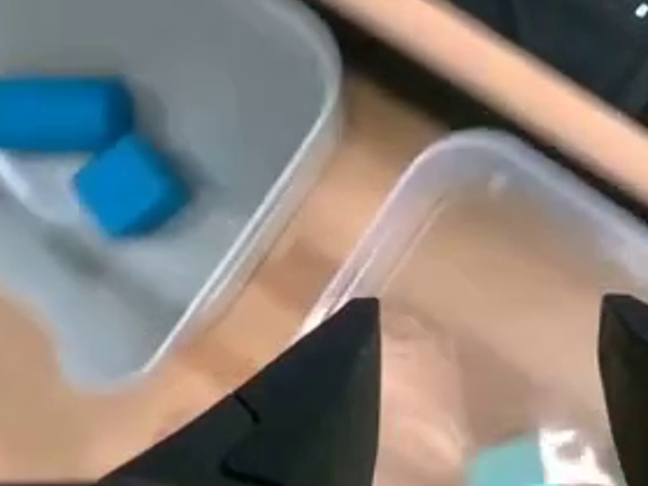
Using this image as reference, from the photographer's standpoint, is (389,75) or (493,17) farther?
(493,17)

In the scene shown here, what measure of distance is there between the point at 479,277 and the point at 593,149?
0.233 ft

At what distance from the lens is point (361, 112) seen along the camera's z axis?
0.321 meters

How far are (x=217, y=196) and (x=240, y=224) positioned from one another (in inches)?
0.62

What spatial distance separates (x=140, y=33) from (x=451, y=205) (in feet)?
0.514

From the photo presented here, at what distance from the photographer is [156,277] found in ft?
1.114

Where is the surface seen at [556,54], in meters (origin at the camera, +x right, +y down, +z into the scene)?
(0.208, -0.168, 0.642)

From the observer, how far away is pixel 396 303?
1.051ft

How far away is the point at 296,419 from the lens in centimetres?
7.1

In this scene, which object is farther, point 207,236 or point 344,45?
point 207,236

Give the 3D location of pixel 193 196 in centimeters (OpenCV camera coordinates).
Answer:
(-5.4, -2.0, 33.2)

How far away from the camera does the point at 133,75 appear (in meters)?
0.341

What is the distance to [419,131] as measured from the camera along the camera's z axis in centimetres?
31.6

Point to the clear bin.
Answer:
(437, 175)

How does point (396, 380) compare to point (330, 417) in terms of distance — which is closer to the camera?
point (330, 417)

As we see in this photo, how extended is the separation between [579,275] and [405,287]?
73mm

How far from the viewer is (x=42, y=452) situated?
348 mm

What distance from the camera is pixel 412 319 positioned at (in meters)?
0.319
